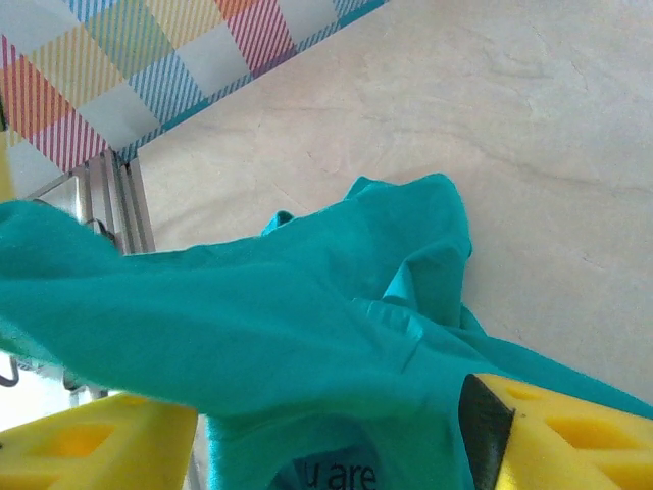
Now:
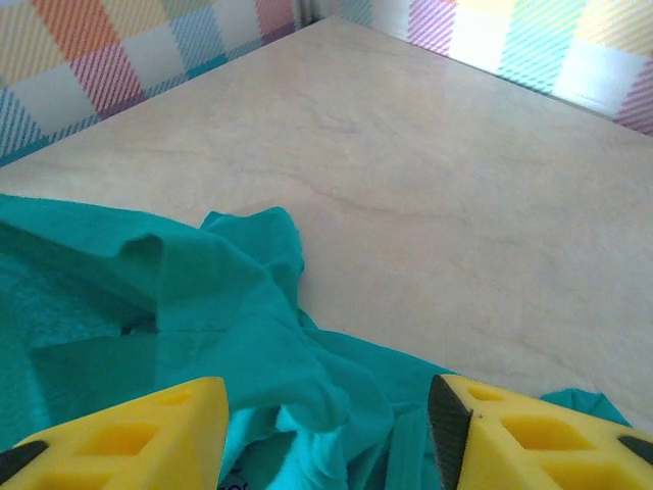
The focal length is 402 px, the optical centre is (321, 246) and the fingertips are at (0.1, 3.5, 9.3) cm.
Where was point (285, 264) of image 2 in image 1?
[448, 248]
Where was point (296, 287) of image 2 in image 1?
[461, 278]
